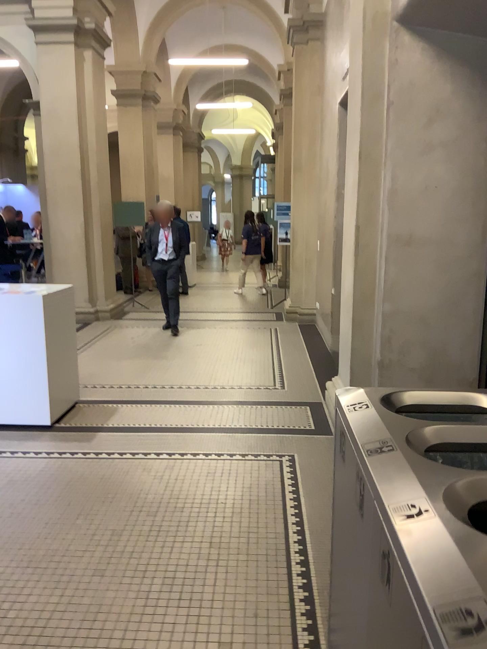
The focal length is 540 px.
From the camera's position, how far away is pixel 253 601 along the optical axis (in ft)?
7.04

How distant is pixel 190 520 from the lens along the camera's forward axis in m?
2.74

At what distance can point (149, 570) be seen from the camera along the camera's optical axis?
2.36 metres

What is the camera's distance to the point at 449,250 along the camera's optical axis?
3.47 metres

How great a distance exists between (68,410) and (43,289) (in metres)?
1.00

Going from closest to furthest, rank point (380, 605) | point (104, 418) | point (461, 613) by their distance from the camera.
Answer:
point (461, 613)
point (380, 605)
point (104, 418)

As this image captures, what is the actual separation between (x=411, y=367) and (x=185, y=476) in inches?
66.3

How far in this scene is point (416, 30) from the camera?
324 cm

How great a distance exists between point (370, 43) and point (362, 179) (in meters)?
0.87

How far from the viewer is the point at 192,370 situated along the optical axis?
4965mm

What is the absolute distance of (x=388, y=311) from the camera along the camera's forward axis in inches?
146

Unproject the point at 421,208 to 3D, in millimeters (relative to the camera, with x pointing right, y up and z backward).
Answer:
(1155, 708, -3484)

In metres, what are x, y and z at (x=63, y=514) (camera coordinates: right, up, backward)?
(-0.93, -1.02, -2.80)

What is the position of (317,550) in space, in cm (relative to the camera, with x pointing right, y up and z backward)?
(32, -100, -231)

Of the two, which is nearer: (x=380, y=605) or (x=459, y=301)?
(x=380, y=605)

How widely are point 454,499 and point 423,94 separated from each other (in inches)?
120

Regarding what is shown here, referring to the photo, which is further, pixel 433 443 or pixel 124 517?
pixel 124 517

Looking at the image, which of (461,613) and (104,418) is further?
(104,418)

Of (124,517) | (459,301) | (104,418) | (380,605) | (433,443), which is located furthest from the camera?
(104,418)

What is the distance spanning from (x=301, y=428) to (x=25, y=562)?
214cm

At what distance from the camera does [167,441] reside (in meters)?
3.76

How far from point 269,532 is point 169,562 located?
1.70 feet

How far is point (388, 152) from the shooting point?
11.6 feet
